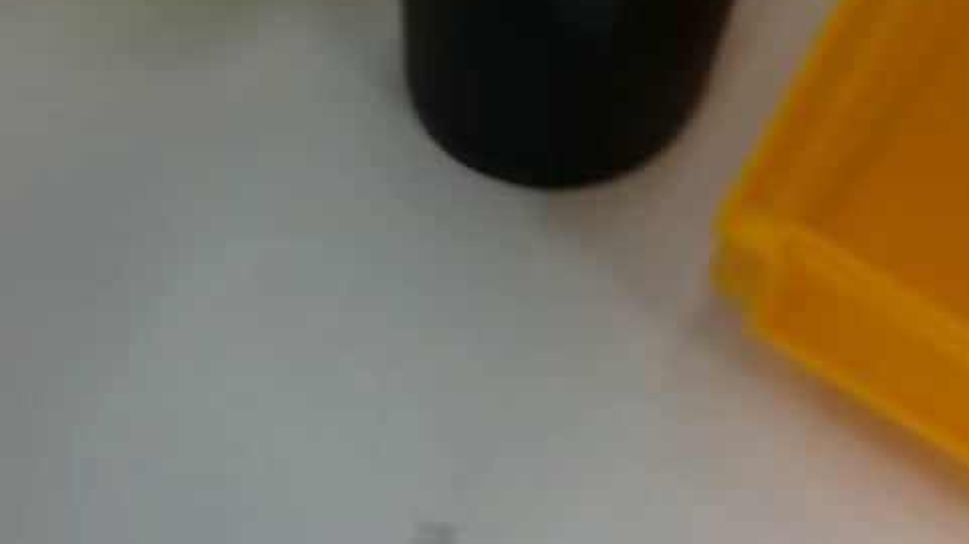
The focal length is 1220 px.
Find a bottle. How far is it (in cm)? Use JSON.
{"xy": [559, 53], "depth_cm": 26.0}
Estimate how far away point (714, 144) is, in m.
0.307
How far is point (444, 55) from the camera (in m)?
0.278
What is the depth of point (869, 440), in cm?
27.9
